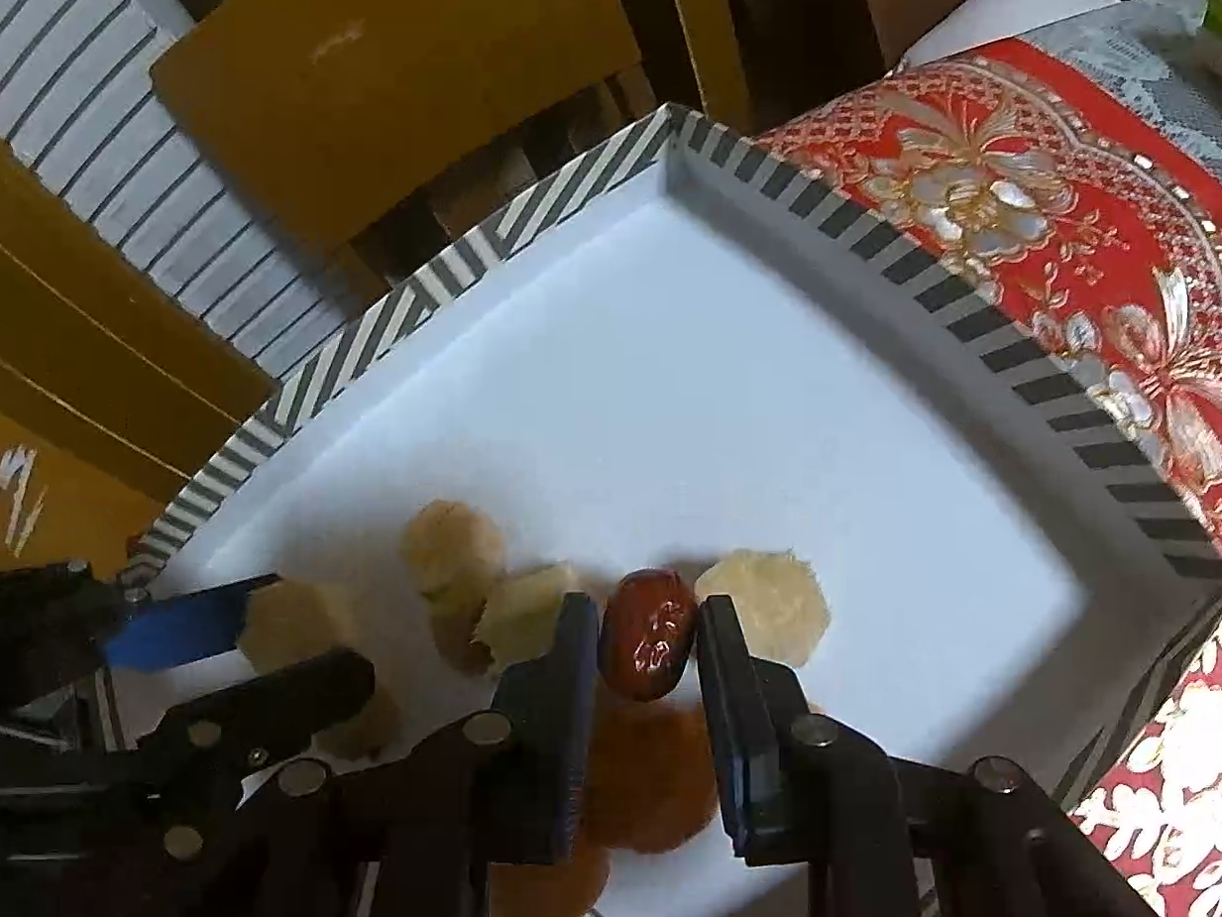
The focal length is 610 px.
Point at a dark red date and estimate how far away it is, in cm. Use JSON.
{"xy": [646, 636], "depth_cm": 11.3}
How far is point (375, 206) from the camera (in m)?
0.489
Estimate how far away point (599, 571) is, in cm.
16.5
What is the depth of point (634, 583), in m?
0.121
